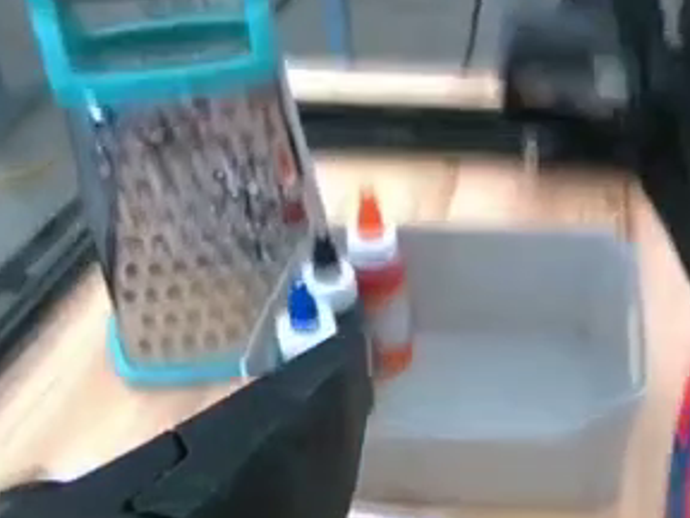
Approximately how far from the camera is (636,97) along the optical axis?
0.770 ft

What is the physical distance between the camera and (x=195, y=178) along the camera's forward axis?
0.441 metres

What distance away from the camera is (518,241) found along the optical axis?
451 millimetres

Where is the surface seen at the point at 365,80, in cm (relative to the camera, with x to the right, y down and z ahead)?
(2.4, -19.2, 84.1)

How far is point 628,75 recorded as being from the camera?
238 mm

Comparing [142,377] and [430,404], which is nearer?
[430,404]

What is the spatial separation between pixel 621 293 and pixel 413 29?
2933 mm

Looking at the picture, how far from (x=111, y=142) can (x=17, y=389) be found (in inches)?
7.14

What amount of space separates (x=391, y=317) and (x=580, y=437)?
14.1 centimetres

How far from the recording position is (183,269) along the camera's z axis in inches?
18.40

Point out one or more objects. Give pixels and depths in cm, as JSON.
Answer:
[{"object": "grater", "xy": [183, 161], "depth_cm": 43.6}, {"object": "grey bin", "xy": [511, 353], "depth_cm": 47.9}]

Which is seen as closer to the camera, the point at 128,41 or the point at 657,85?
the point at 657,85

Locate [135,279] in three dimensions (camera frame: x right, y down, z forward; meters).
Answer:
(-0.115, 0.011, 0.472)

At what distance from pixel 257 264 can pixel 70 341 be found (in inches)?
6.06

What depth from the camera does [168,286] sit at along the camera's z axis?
472mm

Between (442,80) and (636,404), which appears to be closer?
(636,404)

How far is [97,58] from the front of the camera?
42.6 cm

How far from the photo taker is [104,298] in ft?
1.907
